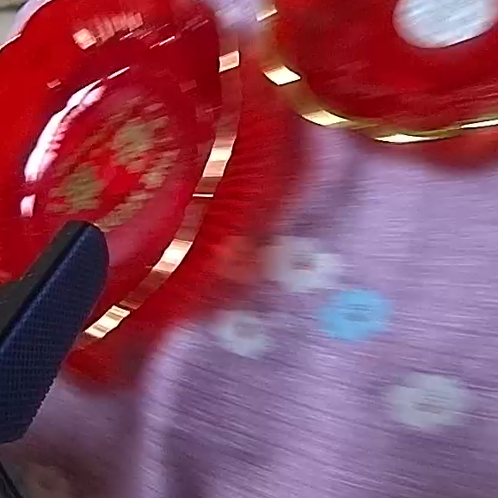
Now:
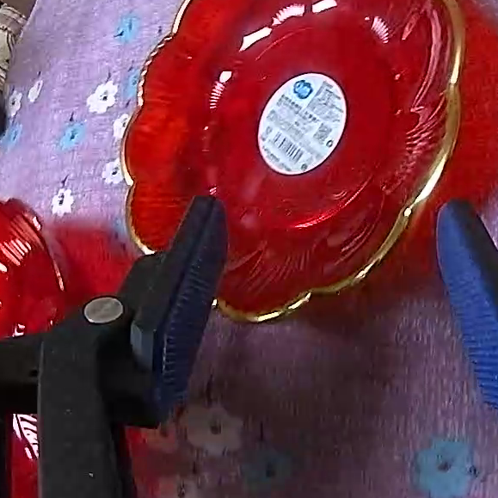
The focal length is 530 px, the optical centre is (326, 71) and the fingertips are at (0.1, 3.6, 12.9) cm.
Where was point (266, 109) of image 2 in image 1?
out of view
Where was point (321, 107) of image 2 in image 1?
[466, 2]
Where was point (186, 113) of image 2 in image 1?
out of view
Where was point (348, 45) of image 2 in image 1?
out of view
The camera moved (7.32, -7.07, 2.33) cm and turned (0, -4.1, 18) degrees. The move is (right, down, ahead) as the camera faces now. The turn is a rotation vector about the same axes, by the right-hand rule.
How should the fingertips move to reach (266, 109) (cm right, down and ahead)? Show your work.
Same point in image 1: out of view, so can't triangulate
Depth ≈ 23.5 cm
Right of the camera = (x − centre x) × depth / focal length = (266 − 326) × 23.5 / 530 = -2.7 cm
Down from the camera = (y − centre y) × depth / focal length = (109 − 71) × 23.5 / 530 = 1.7 cm
Offset = (right, down, depth) − fingertips = (-2.7, 1.7, 23.5) − (0.1, 3.6, 12.9) = (-2.8, -1.9, 10.6) cm
Between the fingers? no
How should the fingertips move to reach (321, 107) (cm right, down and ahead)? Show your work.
Same point in image 1: (466, 2)
Lens distortion: small
With the camera's turn undone = (466, 2) rotated by (0, 4.1, -18) degrees = (478, -46)
Parallax in x = 478 − 321 = 157 px
Pixels from centre = 478 − 326 = 152 px
Depth = (focal length × move right − pixels from centre × move ahead) / parallax = (530 × 7.32 − 152 × 2.33) / 157 = (3879.6 − 354.16) / 157 = 3525.44 / 157 = 22.5 cm
Right of the camera = (x − centre x) × depth / focal length = (321 − 326) × 22.5 / 530 = -0.2 cm
Down from the camera = (y − centre y) × depth / focal length = (107 − 71) × 22.5 / 530 = 1.5 cm
Offset = (right, down, depth) − fingertips = (-0.2, 1.5, 22.5) − (0.1, 3.6, 12.9) = (-0.3, -2.1, 9.6) cm
Between the fingers? no
